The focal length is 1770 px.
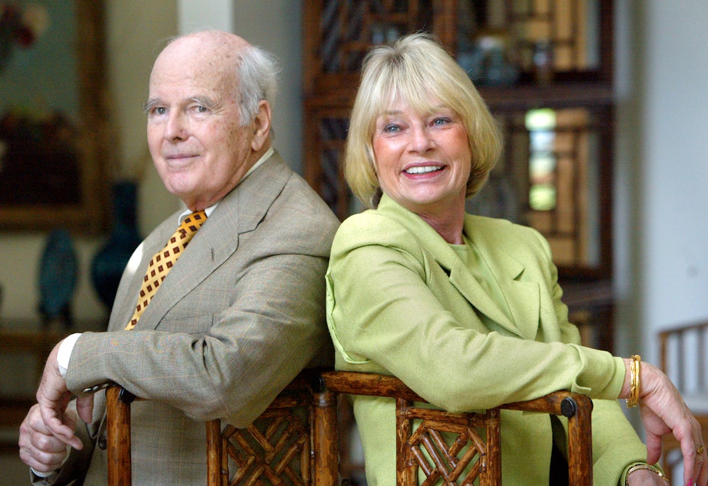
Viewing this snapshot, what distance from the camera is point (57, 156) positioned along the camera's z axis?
829cm

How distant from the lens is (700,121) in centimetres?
876

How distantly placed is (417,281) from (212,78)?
2.85 feet

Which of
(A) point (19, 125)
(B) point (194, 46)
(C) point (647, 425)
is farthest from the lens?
(A) point (19, 125)

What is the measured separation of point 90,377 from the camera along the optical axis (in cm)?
314

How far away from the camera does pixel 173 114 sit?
3768 mm

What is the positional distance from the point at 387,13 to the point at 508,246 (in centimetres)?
399

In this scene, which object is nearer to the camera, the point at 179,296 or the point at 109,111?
the point at 179,296

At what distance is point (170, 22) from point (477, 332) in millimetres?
5647

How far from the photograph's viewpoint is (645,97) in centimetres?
913

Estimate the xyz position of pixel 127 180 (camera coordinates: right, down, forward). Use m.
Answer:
(-1.06, -0.29, 8.23)

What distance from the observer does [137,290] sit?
4.07m

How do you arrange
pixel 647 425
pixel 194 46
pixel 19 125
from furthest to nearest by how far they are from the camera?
pixel 19 125
pixel 194 46
pixel 647 425

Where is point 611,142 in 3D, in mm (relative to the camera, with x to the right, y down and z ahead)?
(1254, -490, 8609)

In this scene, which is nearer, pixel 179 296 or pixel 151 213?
pixel 179 296

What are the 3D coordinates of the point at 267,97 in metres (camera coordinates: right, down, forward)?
(-0.19, -0.33, 3.98)

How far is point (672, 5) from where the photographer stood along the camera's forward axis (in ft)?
29.1

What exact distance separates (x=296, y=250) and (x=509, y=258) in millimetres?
560

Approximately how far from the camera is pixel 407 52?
3506mm

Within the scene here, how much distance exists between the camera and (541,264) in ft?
12.7

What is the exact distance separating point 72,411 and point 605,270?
16.9 feet

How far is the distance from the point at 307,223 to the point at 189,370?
1.95 ft

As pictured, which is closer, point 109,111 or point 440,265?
point 440,265
